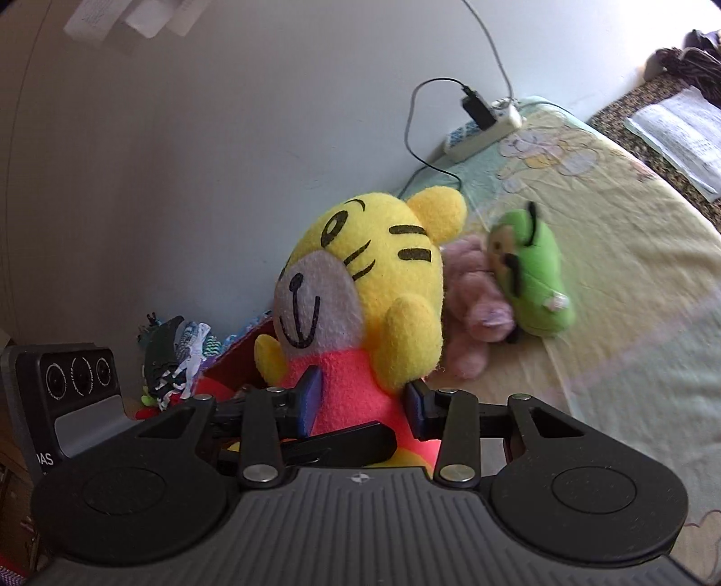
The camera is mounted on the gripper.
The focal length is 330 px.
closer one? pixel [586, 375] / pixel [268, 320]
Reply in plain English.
Pixel [586, 375] is closest.
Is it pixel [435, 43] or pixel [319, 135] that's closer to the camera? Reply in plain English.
Pixel [435, 43] is nearer the lens.
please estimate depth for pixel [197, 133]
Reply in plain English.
The depth is 67.1 cm.
